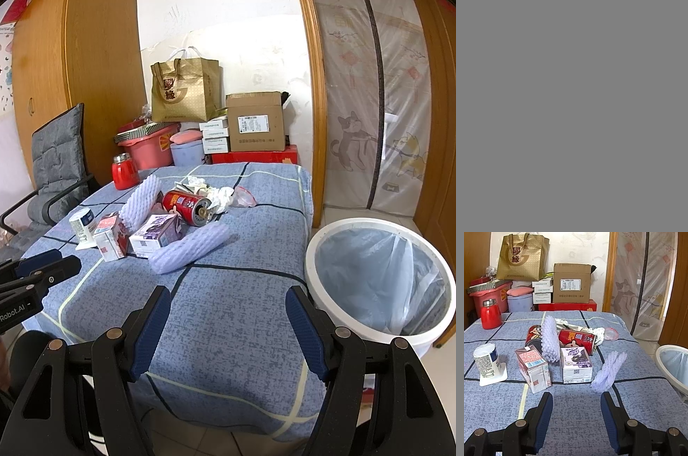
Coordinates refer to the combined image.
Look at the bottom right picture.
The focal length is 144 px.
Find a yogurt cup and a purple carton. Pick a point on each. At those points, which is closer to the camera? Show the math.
Yogurt cup: pixel (486, 363), depth ≈ 22.0 cm
Purple carton: pixel (576, 363), depth ≈ 24.4 cm
Compare the depths: 22.0 < 24.4
Closer: yogurt cup
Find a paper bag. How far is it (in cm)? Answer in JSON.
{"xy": [520, 257], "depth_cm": 64.3}
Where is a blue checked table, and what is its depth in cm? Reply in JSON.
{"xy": [569, 418], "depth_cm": 19.3}
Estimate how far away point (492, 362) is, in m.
0.227
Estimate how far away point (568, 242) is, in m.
0.797
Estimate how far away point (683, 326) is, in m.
1.039
